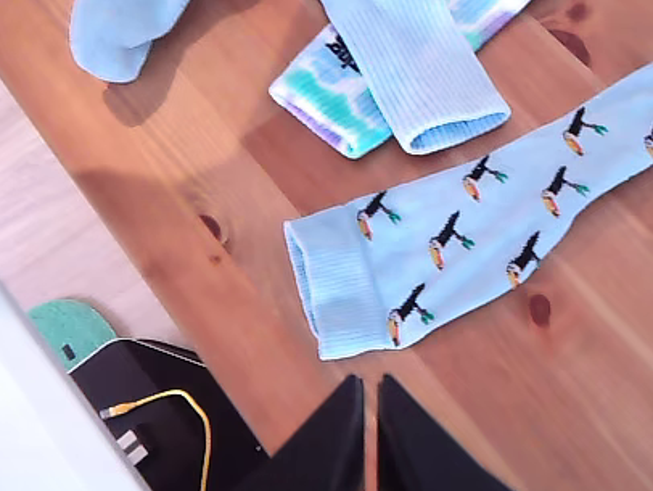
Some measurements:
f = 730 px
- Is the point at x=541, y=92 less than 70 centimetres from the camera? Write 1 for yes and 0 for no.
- 1
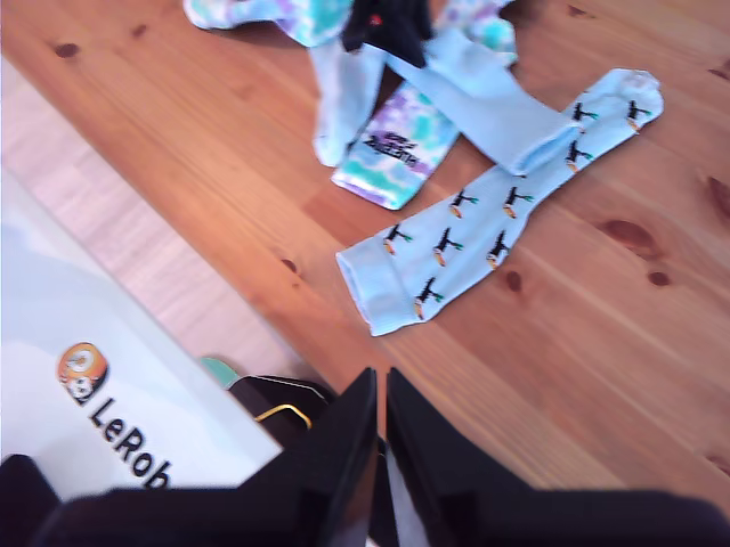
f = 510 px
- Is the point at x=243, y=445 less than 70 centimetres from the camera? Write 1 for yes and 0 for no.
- 1
